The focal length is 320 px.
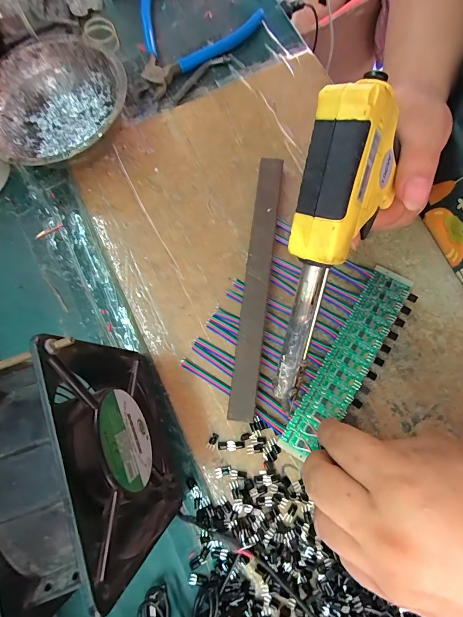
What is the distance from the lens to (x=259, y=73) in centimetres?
31.6

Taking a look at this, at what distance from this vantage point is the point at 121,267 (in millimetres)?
282

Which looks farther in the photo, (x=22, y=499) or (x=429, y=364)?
(x=429, y=364)

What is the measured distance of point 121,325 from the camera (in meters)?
0.28

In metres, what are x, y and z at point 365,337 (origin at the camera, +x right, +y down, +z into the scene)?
(0.108, 0.024, 0.238)

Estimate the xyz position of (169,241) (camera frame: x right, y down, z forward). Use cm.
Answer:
(-5.0, -5.7, 28.2)

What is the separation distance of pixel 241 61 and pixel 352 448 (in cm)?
36.3

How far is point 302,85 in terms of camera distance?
0.31m

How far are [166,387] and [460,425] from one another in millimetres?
230

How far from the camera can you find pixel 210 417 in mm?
246

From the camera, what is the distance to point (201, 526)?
0.23 metres

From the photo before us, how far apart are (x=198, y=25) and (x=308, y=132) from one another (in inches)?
6.67

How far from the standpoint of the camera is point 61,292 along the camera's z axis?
286 mm

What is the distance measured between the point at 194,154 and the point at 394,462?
290mm

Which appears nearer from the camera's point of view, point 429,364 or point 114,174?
point 429,364

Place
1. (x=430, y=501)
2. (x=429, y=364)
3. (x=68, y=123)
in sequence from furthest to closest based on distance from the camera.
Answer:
1. (x=68, y=123)
2. (x=429, y=364)
3. (x=430, y=501)

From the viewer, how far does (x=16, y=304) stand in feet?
0.96

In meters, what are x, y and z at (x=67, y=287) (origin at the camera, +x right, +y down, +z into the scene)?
(-0.136, -0.016, 0.287)

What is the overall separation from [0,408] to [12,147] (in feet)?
0.80

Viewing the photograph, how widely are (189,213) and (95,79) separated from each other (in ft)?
0.52

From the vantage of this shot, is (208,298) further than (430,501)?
Yes

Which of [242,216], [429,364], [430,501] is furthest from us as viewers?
[242,216]

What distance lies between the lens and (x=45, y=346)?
0.15 metres
